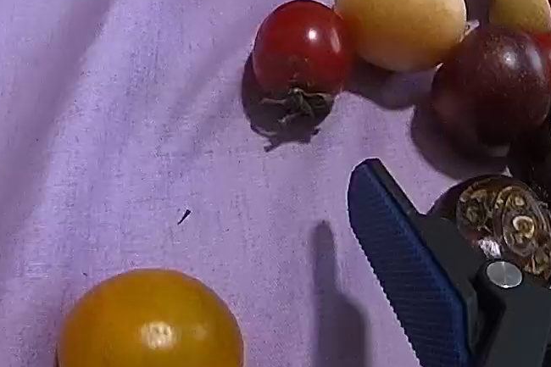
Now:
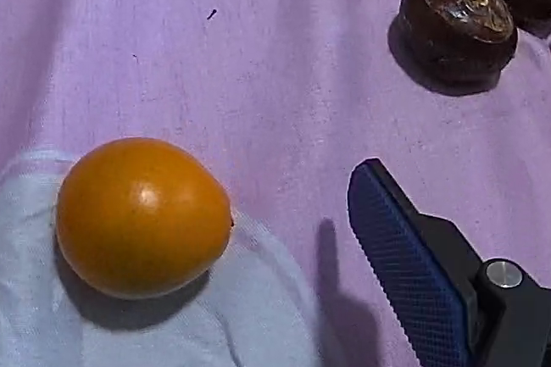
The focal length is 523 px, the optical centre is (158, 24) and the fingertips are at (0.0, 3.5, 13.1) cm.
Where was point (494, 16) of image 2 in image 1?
[538, 250]
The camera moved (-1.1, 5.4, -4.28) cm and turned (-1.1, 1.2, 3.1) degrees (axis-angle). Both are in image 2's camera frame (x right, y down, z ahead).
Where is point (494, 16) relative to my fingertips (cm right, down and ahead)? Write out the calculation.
Match in image 1: (538, 250)
Lens distortion: too large to triangulate
Depth ≈ 14.8 cm
Right of the camera ≈ 11.2 cm
Down from the camera ≈ -0.3 cm
Offset = (right, down, depth) - fingertips = (11.2, -0.3, 14.8) - (0.0, 3.5, 13.1) = (11.2, -3.8, 1.7) cm
Would the fingertips close on that exact spot? no
